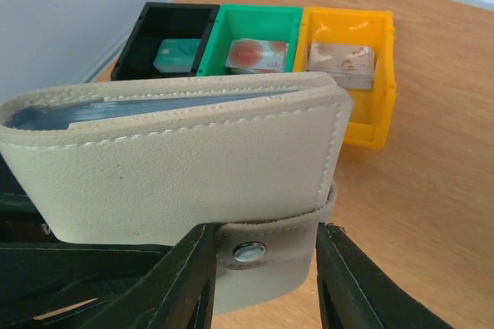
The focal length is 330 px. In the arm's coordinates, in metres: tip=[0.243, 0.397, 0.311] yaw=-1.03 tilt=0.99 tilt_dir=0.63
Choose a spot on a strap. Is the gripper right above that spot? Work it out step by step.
Strap: at (284, 241)
Where the gripper would land: (268, 246)
Error right in the image ≈ 0.005 m
Error up in the image ≈ 0.003 m
Image right, in the arm's axes = (cos(yaw), sin(yaw)) = (cos(-1.03), sin(-1.03)) = (0.515, -0.857)
Image up, in the arm's axes = (-sin(yaw), cos(yaw)) = (0.857, 0.515)
Move = error right · image right + error up · image up = 0.005 · (0.515, -0.857) + 0.003 · (0.857, 0.515) = (0.005, -0.003) m
Goal = tip + move = (0.243, 0.397) + (0.005, -0.003) = (0.248, 0.394) m
Distance to move = √(0.005² + (-0.003)²) = 0.006 m
Lined up (within 0.02 m)? 0.006 < 0.02, so yes
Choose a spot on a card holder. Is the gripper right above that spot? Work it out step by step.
Card holder: at (183, 159)
Where the gripper would land: (268, 246)
Error right in the image ≈ -0.015 m
Error up in the image ≈ 0.012 m
Image right, in the arm's axes = (cos(yaw), sin(yaw)) = (cos(-1.03), sin(-1.03)) = (0.515, -0.857)
Image up, in the arm's axes = (-sin(yaw), cos(yaw)) = (0.857, 0.515)
Move = error right · image right + error up · image up = -0.015 · (0.515, -0.857) + 0.012 · (0.857, 0.515) = (0.003, 0.019) m
Goal = tip + move = (0.243, 0.397) + (0.003, 0.019) = (0.246, 0.416) m
Distance to move = √(0.003² + 0.019²) = 0.019 m
Lined up (within 0.02 m)? 0.019 < 0.02, so yes
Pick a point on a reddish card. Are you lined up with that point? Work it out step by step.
Reddish card: at (256, 55)
Where the gripper would land: (268, 246)
Error right in the image ≈ -0.050 m
Error up in the image ≈ 0.321 m
Image right, in the arm's axes = (cos(yaw), sin(yaw)) = (cos(-1.03), sin(-1.03)) = (0.515, -0.857)
Image up, in the arm's axes = (-sin(yaw), cos(yaw)) = (0.857, 0.515)
Move = error right · image right + error up · image up = -0.050 · (0.515, -0.857) + 0.321 · (0.857, 0.515) = (0.249, 0.208) m
Goal = tip + move = (0.243, 0.397) + (0.249, 0.208) = (0.492, 0.605) m
Distance to move = √(0.249² + 0.208²) = 0.324 m
Lined up (within 0.02 m)? 0.324 ≥ 0.02, so no
